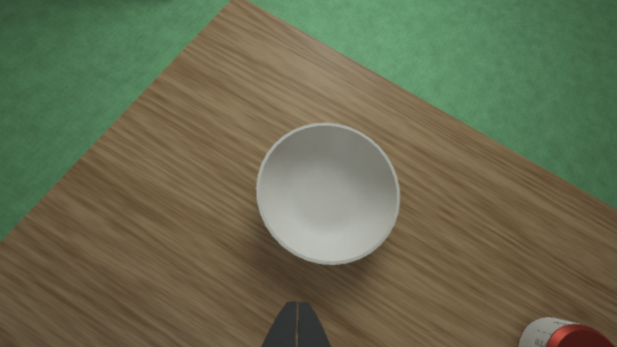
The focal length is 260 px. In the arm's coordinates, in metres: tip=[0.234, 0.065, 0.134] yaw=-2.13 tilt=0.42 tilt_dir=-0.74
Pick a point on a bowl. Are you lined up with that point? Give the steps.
Bowl: pixel (327, 193)
Spot straight below the gripper: (287, 280)
Gap right in the picture ≈ 0.040 m
Gap up in the picture ≈ 0.089 m
Picture right, in the arm's axes = (cos(yaw), sin(yaw)) = (cos(-2.13), sin(-2.13)) = (-0.531, -0.848)
Picture up, in the arm's axes = (-sin(yaw), cos(yaw)) = (0.848, -0.531)
Move = gap right × picture right + gap up × picture up = 0.040 × (-0.531, -0.848) + 0.089 × (0.848, -0.531) = (0.054, -0.081) m
New position = tip + move = (0.234, 0.065) + (0.054, -0.081) = (0.288, -0.016) m
Length of the move = √(0.054² + (-0.081)²) = 0.097 m
Lined up (within 0.02 m)? 0.097 ≥ 0.02, so no
